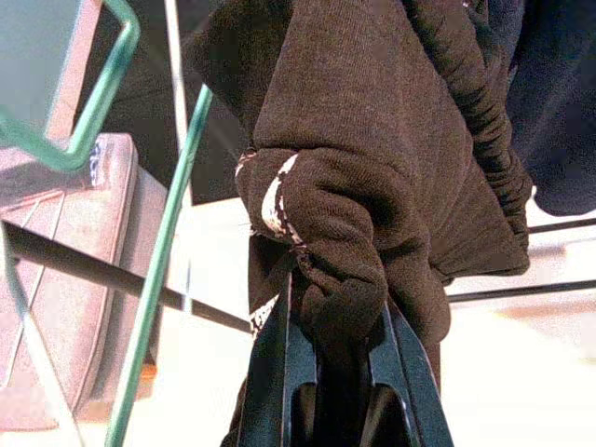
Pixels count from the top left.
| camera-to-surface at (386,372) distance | 67 millimeters. |
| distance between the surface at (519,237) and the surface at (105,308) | 600 millimeters. |
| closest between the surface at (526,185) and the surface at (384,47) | The surface at (384,47). |
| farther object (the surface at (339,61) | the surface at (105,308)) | The surface at (105,308). |
